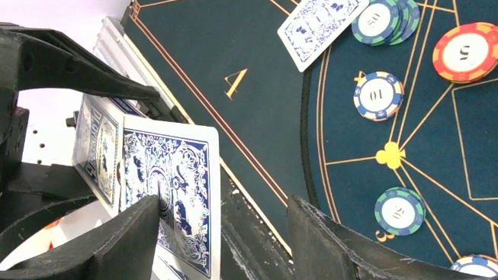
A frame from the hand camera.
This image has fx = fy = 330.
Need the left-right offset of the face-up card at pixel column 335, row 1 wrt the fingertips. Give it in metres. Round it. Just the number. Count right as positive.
0.11

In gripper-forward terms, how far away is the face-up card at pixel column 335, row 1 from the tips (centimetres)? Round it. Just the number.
24

